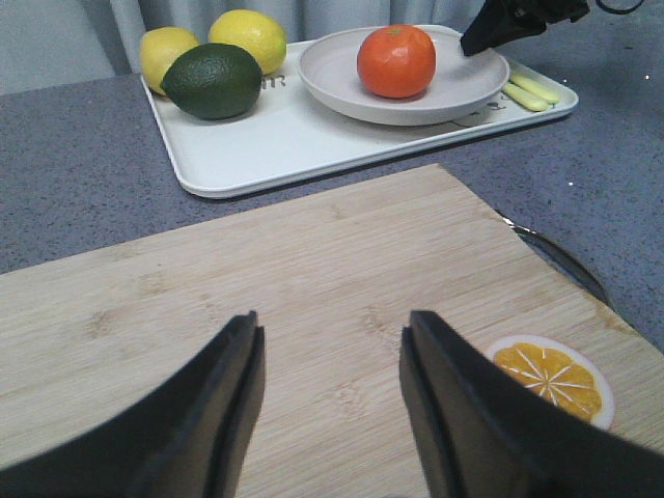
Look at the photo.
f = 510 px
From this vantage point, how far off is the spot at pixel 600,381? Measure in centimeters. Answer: About 23.8 centimeters.
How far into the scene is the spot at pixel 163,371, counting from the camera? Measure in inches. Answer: Somewhere near 9.7 inches.
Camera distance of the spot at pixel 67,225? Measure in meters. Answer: Depth: 0.355 meters.
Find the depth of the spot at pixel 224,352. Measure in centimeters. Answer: The spot at pixel 224,352 sits about 9.4 centimeters away.
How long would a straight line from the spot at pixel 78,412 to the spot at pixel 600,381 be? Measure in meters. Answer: Approximately 0.238 meters.
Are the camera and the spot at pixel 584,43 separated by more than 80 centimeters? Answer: no
